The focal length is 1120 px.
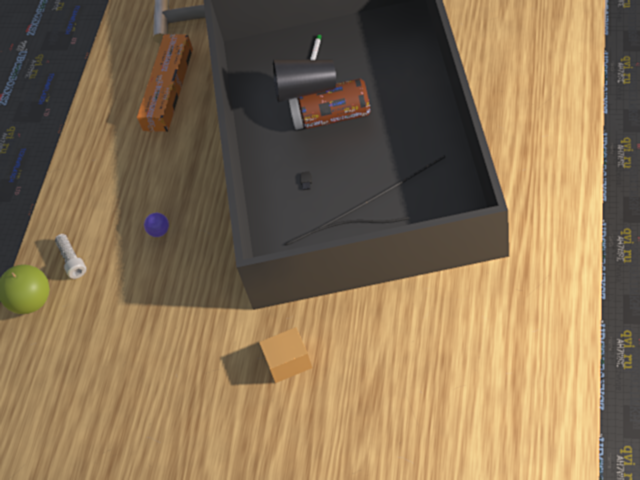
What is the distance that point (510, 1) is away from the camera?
79.06 inches

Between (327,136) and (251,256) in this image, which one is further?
(327,136)

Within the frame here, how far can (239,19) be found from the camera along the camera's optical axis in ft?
6.625

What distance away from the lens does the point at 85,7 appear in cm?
351.7

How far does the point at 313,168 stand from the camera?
1.852 m

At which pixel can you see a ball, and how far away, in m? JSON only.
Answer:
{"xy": [156, 224], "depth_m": 1.793}

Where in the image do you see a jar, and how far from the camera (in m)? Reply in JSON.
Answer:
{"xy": [331, 105], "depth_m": 1.853}

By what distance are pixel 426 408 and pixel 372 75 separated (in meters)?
0.649

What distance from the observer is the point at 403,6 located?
6.686ft

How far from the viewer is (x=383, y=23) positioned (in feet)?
6.630

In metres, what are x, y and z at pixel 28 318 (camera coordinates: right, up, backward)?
(-0.462, -0.124, -1.770)

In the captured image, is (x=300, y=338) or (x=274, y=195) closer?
(x=300, y=338)

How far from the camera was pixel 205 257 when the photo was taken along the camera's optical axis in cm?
178.5

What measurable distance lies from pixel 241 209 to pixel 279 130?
0.733ft

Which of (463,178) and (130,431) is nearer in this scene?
(130,431)

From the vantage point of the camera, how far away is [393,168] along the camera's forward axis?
1.827 meters

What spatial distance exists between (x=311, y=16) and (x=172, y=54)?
0.262 metres

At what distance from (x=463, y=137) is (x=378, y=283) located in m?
0.309

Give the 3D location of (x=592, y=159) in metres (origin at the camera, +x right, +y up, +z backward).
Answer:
(0.434, 0.128, -1.780)
